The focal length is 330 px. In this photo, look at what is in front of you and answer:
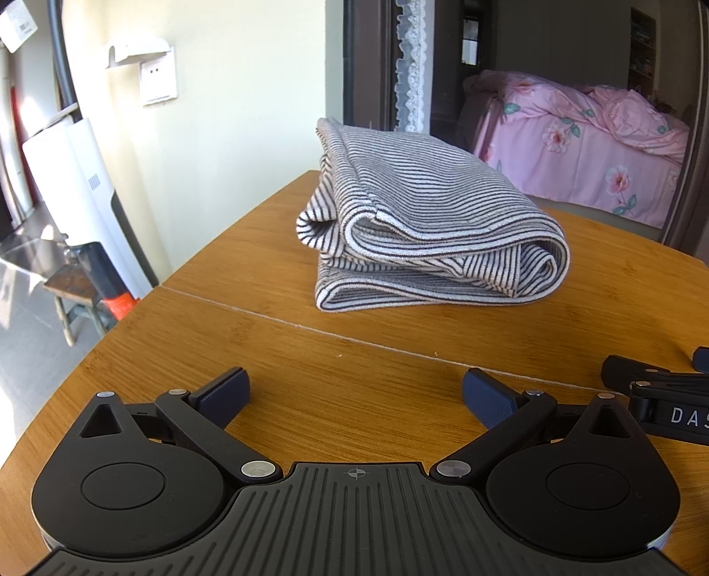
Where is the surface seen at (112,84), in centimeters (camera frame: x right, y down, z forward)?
(-54.2, -46.6, 47.4)

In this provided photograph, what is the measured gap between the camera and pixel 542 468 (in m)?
0.054

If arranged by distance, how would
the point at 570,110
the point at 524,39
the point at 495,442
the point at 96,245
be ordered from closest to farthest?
the point at 495,442, the point at 96,245, the point at 570,110, the point at 524,39

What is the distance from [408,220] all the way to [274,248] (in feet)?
0.416

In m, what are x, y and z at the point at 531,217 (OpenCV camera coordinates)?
(0.103, -0.044, 0.170)

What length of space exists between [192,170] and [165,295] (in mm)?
480

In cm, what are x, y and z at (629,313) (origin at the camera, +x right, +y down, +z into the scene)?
(21.3, 1.6, 19.1)

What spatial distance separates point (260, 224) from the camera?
0.943 ft

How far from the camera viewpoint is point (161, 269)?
30.63 inches

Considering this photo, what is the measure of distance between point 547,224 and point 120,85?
0.806 m

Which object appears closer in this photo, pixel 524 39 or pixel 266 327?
pixel 266 327

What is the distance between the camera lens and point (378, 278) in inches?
7.34

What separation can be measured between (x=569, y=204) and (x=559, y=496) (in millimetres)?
1288

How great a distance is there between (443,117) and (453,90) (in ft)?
1.359

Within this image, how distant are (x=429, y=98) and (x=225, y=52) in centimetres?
50.6

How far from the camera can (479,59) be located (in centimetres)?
263.9

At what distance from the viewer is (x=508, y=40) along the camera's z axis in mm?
2099

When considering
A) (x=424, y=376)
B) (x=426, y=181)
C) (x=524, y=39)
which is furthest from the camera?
(x=524, y=39)

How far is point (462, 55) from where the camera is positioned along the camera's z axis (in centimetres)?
302.5

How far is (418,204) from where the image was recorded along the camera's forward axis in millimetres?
191

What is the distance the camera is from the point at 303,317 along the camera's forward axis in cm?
19.3

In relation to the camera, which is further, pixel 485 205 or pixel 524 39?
pixel 524 39

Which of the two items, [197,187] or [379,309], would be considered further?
[197,187]
